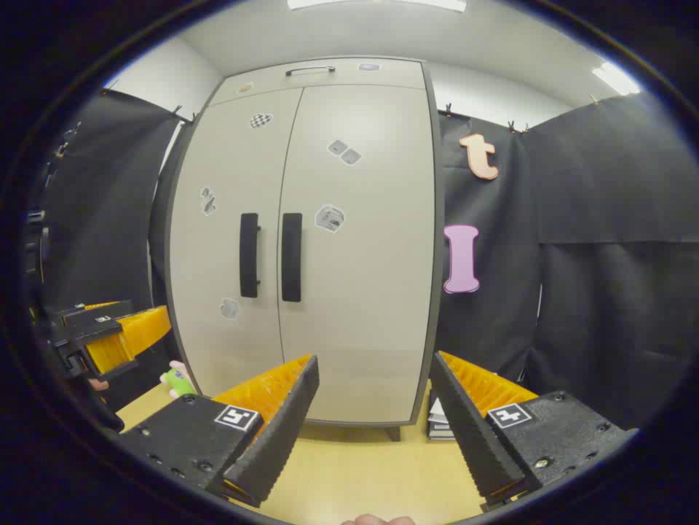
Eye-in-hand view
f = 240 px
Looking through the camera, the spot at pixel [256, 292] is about 34.6 cm away.
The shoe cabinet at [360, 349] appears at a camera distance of 37.9 cm.
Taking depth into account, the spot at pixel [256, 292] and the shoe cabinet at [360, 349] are 20.4 cm apart.
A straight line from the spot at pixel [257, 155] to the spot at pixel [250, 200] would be 9.6 cm long.
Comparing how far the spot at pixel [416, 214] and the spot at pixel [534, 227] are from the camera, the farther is the spot at pixel [534, 227].
